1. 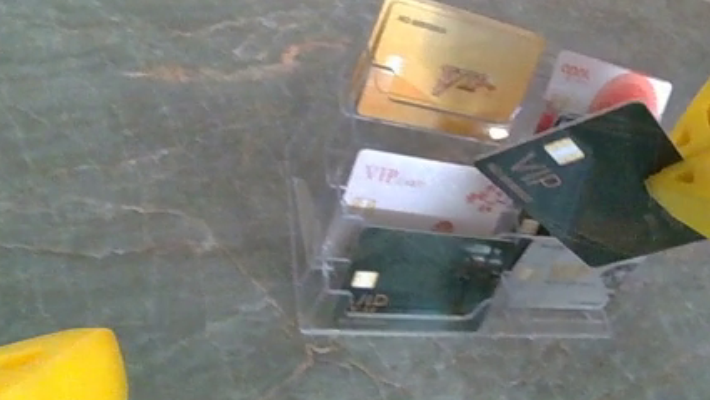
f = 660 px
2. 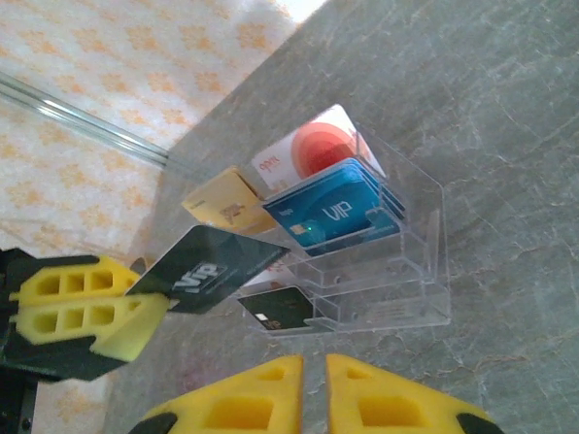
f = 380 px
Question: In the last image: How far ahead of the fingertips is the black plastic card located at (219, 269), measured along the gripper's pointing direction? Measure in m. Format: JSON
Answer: {"estimate_m": 0.093}

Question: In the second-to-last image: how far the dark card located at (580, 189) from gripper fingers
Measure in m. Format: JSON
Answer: {"estimate_m": 0.124}

